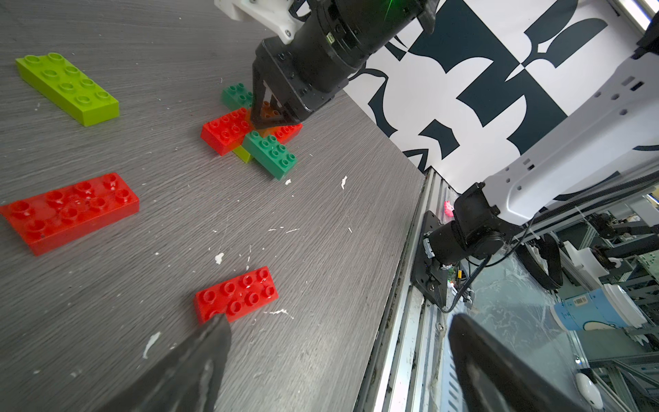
From end to end, how long is the green brick at (268, 152)? In m, please. Number only.
Answer: 0.066
How far back from the lens is the green brick at (268, 152)? In m, please. Number only.
Answer: 0.293
Width across the green brick at (268, 152), please. In m, please. Number only.
Answer: 0.036
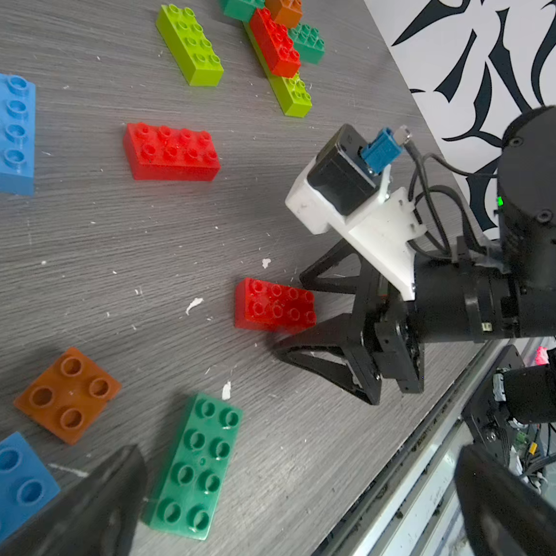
How far back from the lens is the green brick at (183, 499)? In m, please. Number only.
Answer: 0.168
Width across the orange square brick at (66, 398), please. In m, please. Number only.
Answer: 0.032
